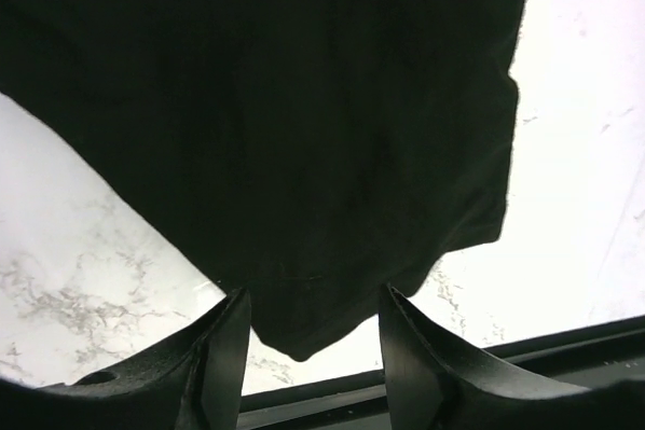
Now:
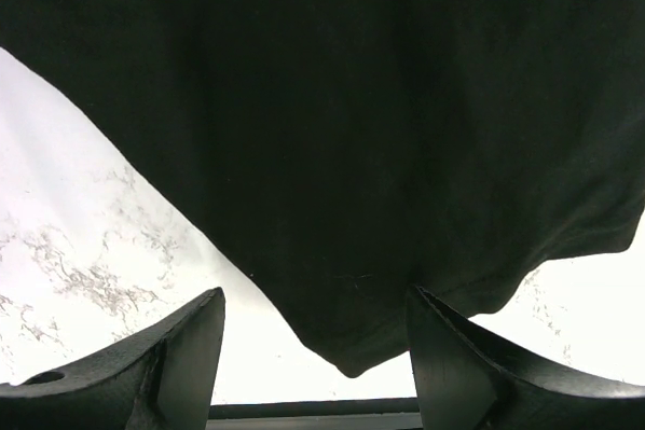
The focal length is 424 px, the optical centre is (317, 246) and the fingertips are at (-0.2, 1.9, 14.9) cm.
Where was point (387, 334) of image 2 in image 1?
[332, 325]
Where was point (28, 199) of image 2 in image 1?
[1, 229]
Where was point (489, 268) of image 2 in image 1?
[408, 263]
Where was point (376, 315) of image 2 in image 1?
[325, 310]
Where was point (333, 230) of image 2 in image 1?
[290, 240]
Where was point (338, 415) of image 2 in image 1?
[286, 404]
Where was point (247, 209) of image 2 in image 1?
[219, 226]
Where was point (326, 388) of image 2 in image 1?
[278, 378]
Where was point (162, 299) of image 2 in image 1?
[131, 312]
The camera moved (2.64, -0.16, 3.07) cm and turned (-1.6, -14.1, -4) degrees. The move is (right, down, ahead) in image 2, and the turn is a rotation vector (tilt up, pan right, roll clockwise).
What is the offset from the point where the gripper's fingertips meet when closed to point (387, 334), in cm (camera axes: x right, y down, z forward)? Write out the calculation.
Match in image 1: (332, 325)
Lens distortion: small
With the camera's turn undone = (332, 325) rotated by (1.6, 14.1, 4) degrees = (434, 320)
Shift in x = 434 - 387 = 47 px
Pixels from centre = 434 - 317 = 117 px
Depth = (focal length * move right - pixels from centre * move ahead) / shift = (424 * 2.64 - 117 * 3.07) / 47 = (1119.36 - 359.19) / 47 = 760.17 / 47 = 16.2 cm
Right of the camera = (x - centre x) * depth / focal length = (387 - 317) * 16.2 / 424 = 2.7 cm
Down from the camera = (y - centre y) * depth / focal length = (334 - 246) * 16.2 / 424 = 3.4 cm
From the fingertips = (right, down, depth) - fingertips = (2.7, 3.4, 16.2) - (-0.2, 1.9, 14.9) = (2.9, 1.5, 1.3) cm
Between the fingers? no
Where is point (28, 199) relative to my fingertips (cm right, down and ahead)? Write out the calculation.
Match in image 1: (1, 229)
Lens distortion: small
With the camera's turn undone = (1, 229) rotated by (1.6, 14.1, 4) degrees = (142, 204)
Shift in x = 142 - 28 = 114 px
Pixels from centre = 142 - 317 = -175 px
Depth = (focal length * move right - pixels from centre * move ahead) / shift = (424 * 2.64 - (-175) * 3.07) / 114 = (1119.36 - (-537.25)) / 114 = 1656.61 / 114 = 14.5 cm
Right of the camera = (x - centre x) * depth / focal length = (28 - 317) * 14.5 / 424 = -9.9 cm
Down from the camera = (y - centre y) * depth / focal length = (199 - 246) * 14.5 / 424 = -1.6 cm
From the fingertips = (right, down, depth) - fingertips = (-9.9, -1.6, 14.5) - (-0.2, 1.9, 14.9) = (-9.7, -3.5, -0.4) cm
Between the fingers? no
